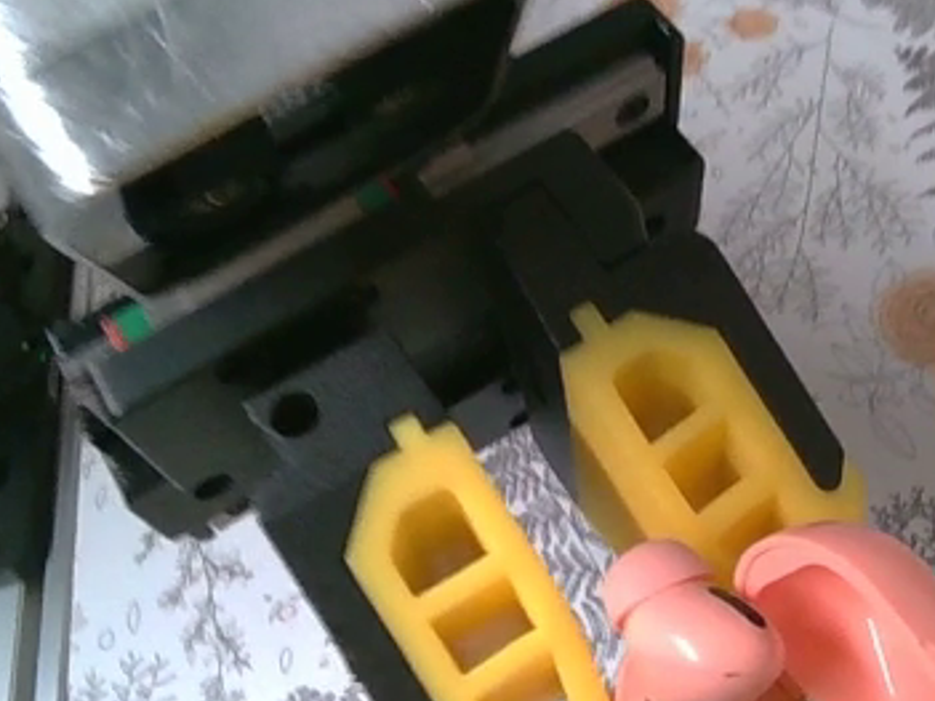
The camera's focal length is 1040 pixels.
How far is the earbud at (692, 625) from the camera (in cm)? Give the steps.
Physical size ≈ 1.4 cm
Opposite edges: (632, 676), (733, 592)
Size in pixels = √((733 - 632)² + (676 - 592)²) = 131 px
Depth = focal length × physical size / size in pixels = 1040 × 1.4 / 131 = 11.1 cm
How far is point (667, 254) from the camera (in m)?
0.15
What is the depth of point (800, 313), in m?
0.37
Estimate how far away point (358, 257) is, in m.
0.14
